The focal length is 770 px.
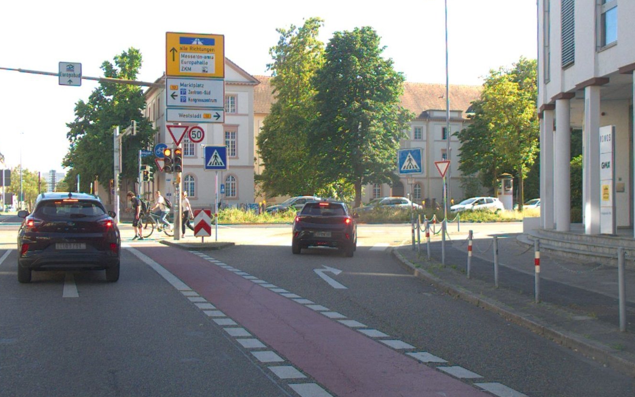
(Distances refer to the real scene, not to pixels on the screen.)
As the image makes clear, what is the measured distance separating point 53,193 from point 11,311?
4.07 metres

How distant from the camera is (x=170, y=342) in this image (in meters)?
8.18

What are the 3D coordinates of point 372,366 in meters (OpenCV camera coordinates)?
(0.51, 1.52, 7.30)

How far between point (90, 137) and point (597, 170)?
58.6 m

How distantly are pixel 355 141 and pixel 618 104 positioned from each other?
44823mm

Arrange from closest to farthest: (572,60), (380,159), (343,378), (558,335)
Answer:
(343,378)
(558,335)
(572,60)
(380,159)

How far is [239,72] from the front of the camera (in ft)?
246

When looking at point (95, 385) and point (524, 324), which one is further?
point (524, 324)

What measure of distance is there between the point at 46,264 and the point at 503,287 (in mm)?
7797

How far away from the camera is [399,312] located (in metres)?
11.1

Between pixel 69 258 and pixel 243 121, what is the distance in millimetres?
63194

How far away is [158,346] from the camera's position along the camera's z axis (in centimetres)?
799

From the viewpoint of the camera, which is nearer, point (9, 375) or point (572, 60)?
point (9, 375)

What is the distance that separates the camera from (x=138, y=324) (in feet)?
30.3

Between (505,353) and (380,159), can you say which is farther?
(380,159)

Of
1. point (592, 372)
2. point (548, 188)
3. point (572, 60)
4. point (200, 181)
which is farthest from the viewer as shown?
point (200, 181)

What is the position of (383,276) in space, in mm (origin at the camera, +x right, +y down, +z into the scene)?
(1384, 1590, 16401)

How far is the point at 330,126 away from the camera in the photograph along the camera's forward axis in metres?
68.7

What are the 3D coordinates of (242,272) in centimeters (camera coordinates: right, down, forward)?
(-158, 148, 1607)

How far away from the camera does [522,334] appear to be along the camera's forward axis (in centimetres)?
945

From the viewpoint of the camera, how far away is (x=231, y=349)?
7.86 m

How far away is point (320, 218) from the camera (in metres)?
21.2

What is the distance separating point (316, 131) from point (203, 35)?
41.4 m
